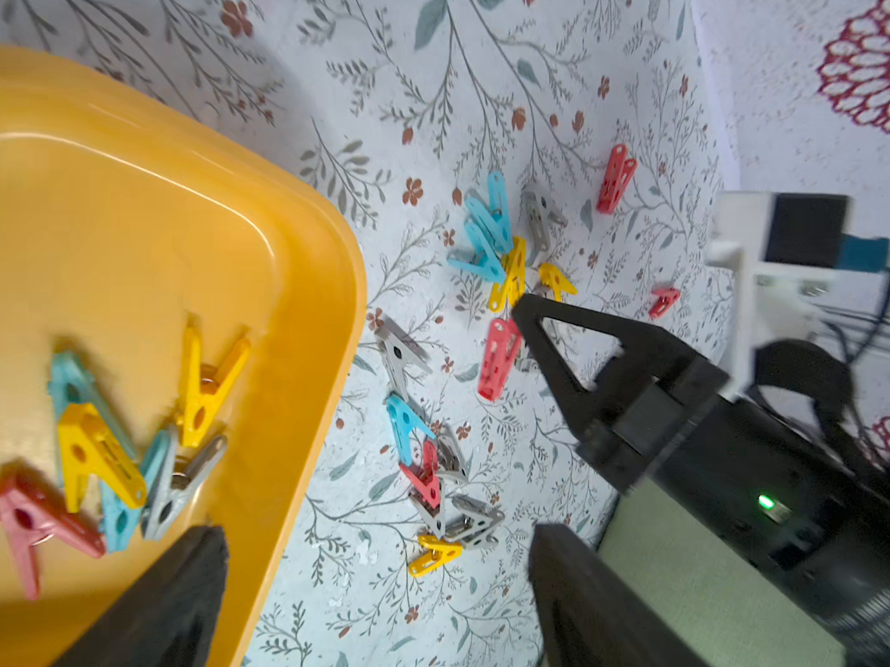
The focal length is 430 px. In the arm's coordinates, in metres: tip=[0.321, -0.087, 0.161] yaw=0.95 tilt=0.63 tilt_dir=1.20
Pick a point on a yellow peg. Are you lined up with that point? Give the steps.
Yellow peg: at (90, 447)
Where the gripper would land if lowered straight down: (210, 328)
Offset right in the picture ≈ -0.055 m
Offset up in the picture ≈ -0.026 m
Picture right, in the arm's axes = (cos(yaw), sin(yaw)) = (cos(0.95), sin(0.95)) = (0.582, 0.813)
Picture up, in the arm's axes = (-sin(yaw), cos(yaw)) = (-0.813, 0.582)
Move = offset right × picture right + offset up × picture up = -0.055 × (0.582, 0.813) + (-0.026) × (-0.813, 0.582) = (-0.011, -0.060) m
Goal = tip + move = (0.321, -0.087) + (-0.011, -0.060) = (0.310, -0.147) m
Length of the move = √((-0.011)² + (-0.060)²) = 0.061 m
Lined up (within 0.02 m)? 0.061 ≥ 0.02, so no
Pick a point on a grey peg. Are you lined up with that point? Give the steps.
Grey peg: at (176, 485)
Where the gripper would land if lowered straight down: (210, 328)
Offset right in the picture ≈ -0.027 m
Offset up in the picture ≈ -0.070 m
Picture right, in the arm's axes = (cos(yaw), sin(yaw)) = (cos(0.95), sin(0.95)) = (0.582, 0.813)
Picture up, in the arm's axes = (-sin(yaw), cos(yaw)) = (-0.813, 0.582)
Move = offset right × picture right + offset up × picture up = -0.027 × (0.582, 0.813) + (-0.070) × (-0.813, 0.582) = (0.041, -0.063) m
Goal = tip + move = (0.321, -0.087) + (0.041, -0.063) = (0.362, -0.150) m
Length of the move = √(0.041² + (-0.063)²) = 0.075 m
Lined up (within 0.02 m)? 0.075 ≥ 0.02, so no
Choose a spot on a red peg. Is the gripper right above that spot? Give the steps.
Red peg: at (621, 167)
Where the gripper would land if lowered straight down: (210, 328)
Offset right in the picture ≈ 0.366 m
Offset up in the picture ≈ 0.064 m
Picture right, in the arm's axes = (cos(yaw), sin(yaw)) = (cos(0.95), sin(0.95)) = (0.582, 0.813)
Picture up, in the arm's axes = (-sin(yaw), cos(yaw)) = (-0.813, 0.582)
Move = offset right × picture right + offset up × picture up = 0.366 × (0.582, 0.813) + 0.064 × (-0.813, 0.582) = (0.161, 0.335) m
Goal = tip + move = (0.321, -0.087) + (0.161, 0.335) = (0.482, 0.248) m
Length of the move = √(0.161² + 0.335²) = 0.372 m
Lined up (within 0.02 m)? 0.372 ≥ 0.02, so no
